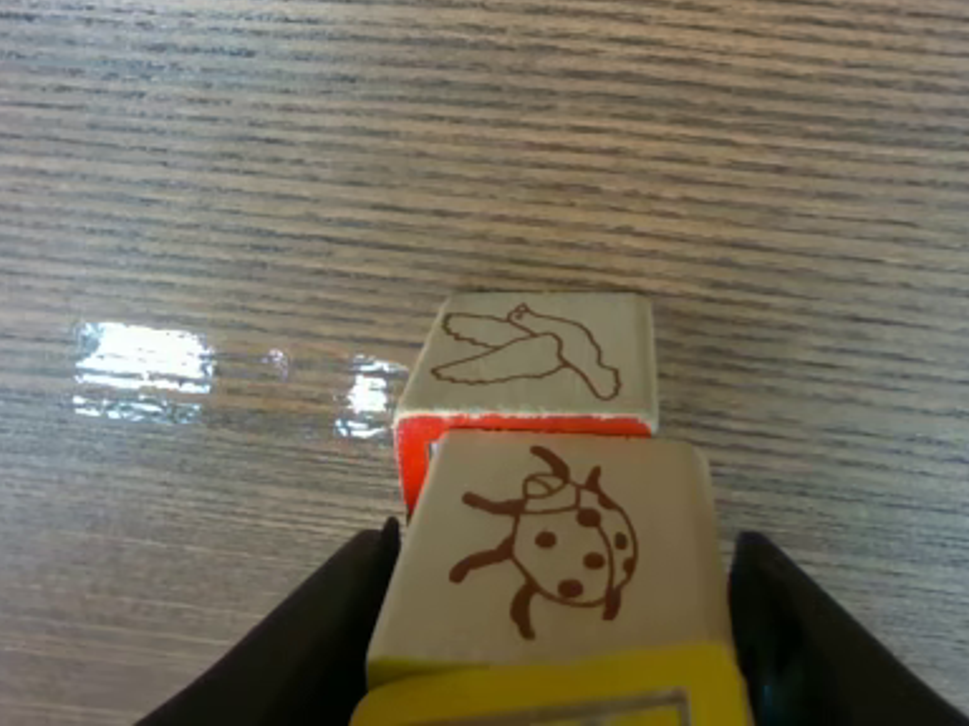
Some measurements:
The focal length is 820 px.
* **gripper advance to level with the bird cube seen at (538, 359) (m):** 0.014
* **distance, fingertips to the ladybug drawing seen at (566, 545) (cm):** 2.1
